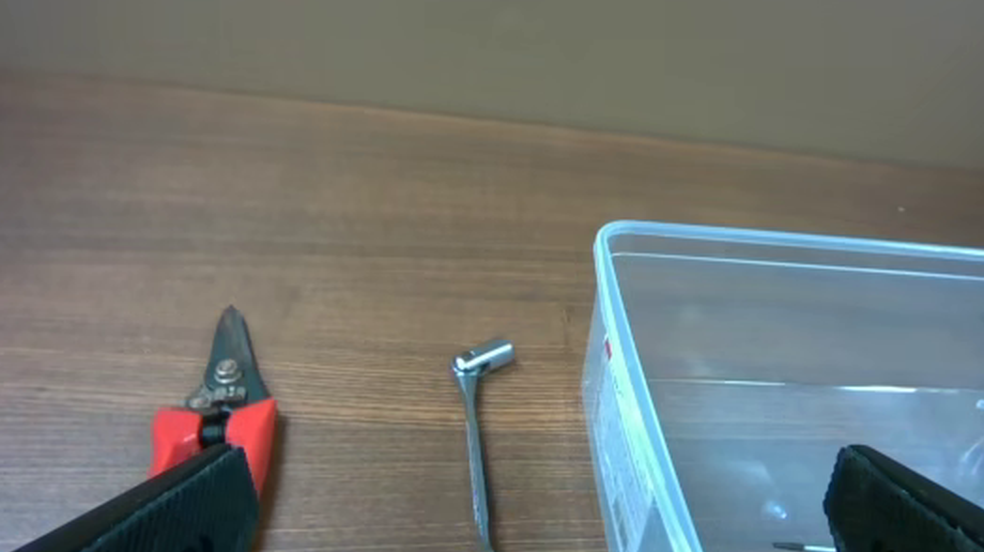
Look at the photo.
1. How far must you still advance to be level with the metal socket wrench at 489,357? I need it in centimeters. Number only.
19.9
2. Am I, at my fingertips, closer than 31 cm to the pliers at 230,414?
yes
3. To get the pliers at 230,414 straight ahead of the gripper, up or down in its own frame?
down
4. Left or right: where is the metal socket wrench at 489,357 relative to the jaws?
left
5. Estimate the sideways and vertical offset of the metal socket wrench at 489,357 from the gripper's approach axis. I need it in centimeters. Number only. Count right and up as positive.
[-3.0, -11.8]
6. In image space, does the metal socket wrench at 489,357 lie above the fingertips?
yes
